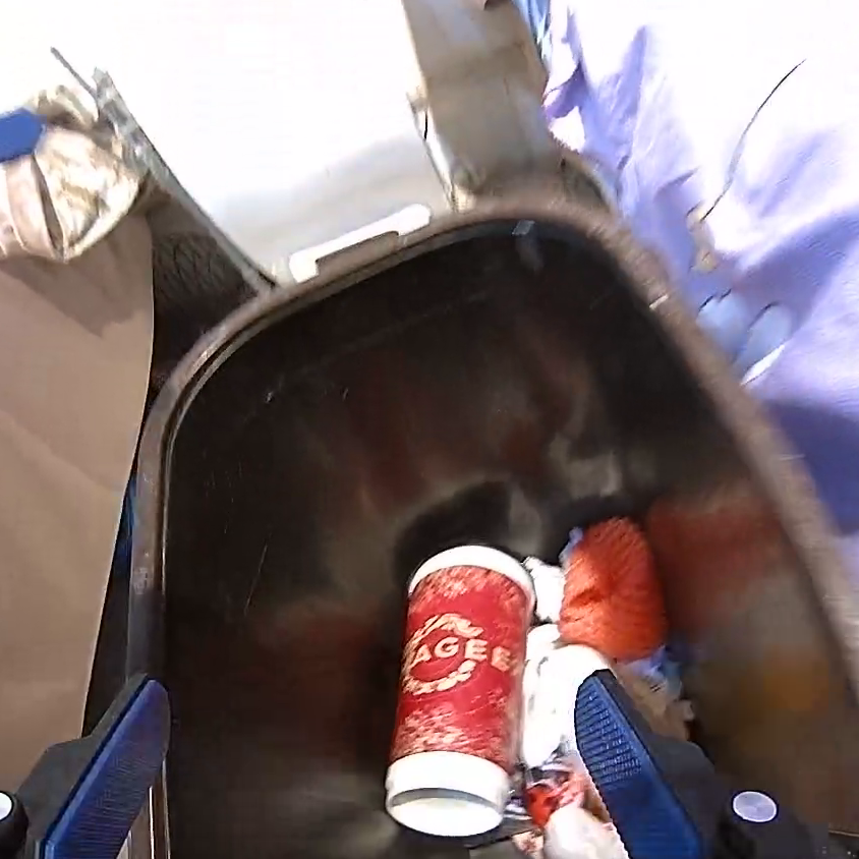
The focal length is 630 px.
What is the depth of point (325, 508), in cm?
35.1
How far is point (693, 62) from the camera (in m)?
0.218
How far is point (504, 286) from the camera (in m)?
0.260
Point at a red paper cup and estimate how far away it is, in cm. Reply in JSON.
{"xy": [454, 750], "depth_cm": 29.9}
